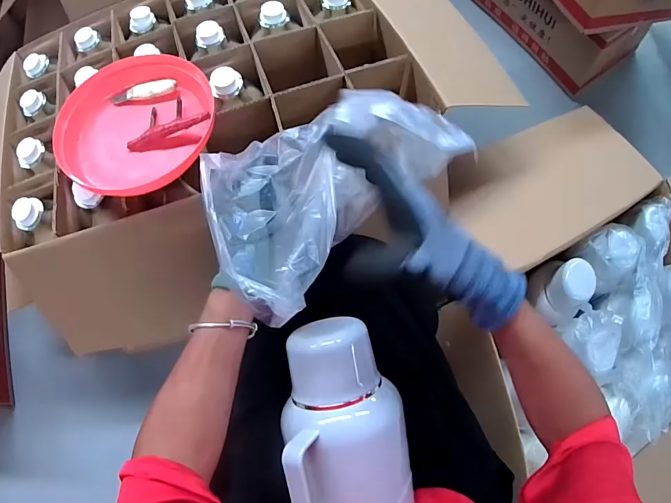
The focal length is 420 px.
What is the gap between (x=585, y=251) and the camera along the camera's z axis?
70.4 cm

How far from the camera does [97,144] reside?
0.508 metres

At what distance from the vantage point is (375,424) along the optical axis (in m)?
0.380

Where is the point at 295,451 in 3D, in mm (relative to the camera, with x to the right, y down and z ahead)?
(-26, 171, 330)

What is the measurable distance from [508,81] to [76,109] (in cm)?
71.0

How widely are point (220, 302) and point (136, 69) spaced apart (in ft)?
1.371

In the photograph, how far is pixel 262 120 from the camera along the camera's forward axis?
1.860 ft

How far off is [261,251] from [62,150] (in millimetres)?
345

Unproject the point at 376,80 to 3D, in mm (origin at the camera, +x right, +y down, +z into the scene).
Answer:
(71, -254, 599)

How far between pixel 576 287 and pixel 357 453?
0.522 meters

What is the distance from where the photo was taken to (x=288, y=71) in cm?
63.0

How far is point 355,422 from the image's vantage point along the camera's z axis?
372 mm

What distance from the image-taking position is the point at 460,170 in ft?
2.379

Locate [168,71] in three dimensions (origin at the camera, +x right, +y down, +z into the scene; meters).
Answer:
(-0.241, -0.268, 0.548)

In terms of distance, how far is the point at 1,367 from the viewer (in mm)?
768

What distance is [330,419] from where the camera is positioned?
1.248 ft
